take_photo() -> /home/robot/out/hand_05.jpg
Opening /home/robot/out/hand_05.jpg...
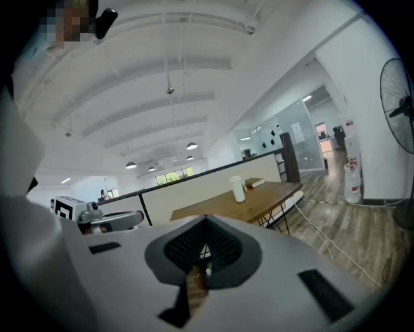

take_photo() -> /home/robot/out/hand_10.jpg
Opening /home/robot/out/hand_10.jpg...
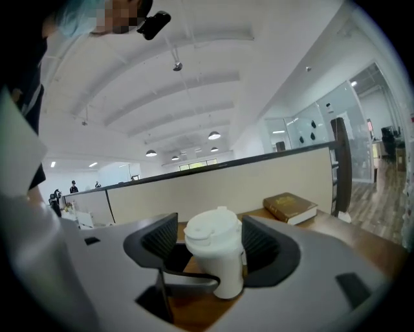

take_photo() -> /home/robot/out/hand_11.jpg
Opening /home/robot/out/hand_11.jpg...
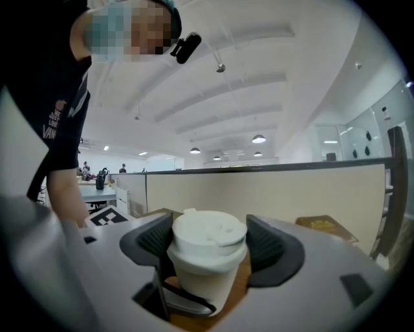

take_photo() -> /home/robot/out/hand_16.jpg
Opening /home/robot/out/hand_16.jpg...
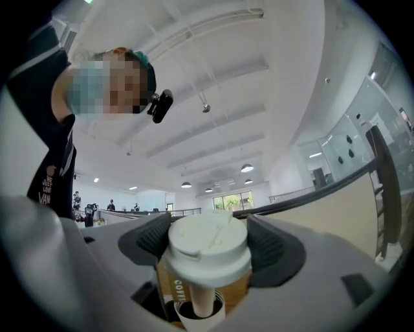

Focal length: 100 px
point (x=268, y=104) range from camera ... 2.5 meters.
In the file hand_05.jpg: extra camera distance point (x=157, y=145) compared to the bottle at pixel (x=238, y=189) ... 4.2 meters.
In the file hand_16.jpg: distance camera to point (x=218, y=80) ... 1.9 meters.
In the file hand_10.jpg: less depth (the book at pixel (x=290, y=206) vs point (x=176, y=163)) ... The book at pixel (x=290, y=206).
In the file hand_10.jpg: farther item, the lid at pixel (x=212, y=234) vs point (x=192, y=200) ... Point (x=192, y=200).
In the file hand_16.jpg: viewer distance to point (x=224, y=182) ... 6.1 meters.
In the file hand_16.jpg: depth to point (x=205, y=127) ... 3.3 meters.
